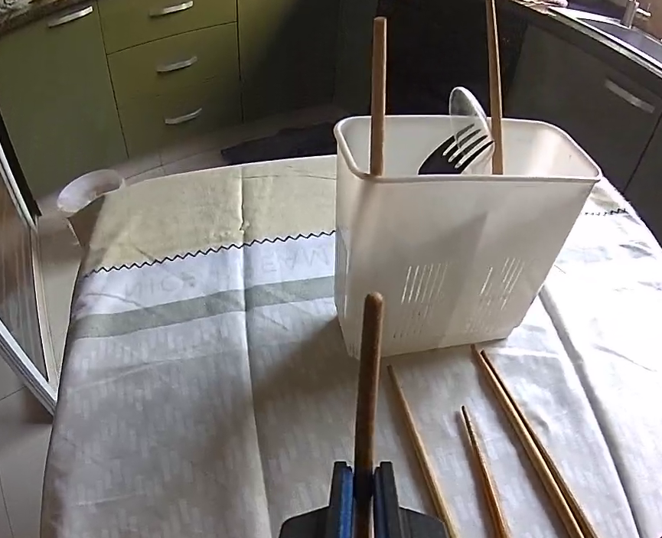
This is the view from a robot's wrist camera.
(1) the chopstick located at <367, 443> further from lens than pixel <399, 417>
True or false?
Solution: false
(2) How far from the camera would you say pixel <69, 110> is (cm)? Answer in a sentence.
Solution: The camera sees pixel <69, 110> at a depth of 141.6 centimeters.
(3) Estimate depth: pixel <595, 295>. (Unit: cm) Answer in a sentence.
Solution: In camera coordinates, pixel <595, 295> has a depth of 38.5 centimeters.
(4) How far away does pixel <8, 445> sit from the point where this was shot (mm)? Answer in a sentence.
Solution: The distance from the camera to pixel <8, 445> is 963 millimeters.
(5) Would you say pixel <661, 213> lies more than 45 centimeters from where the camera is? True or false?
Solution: true
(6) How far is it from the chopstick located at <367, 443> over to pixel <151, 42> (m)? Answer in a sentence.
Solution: The chopstick located at <367, 443> and pixel <151, 42> sit about 1.683 meters from each other.
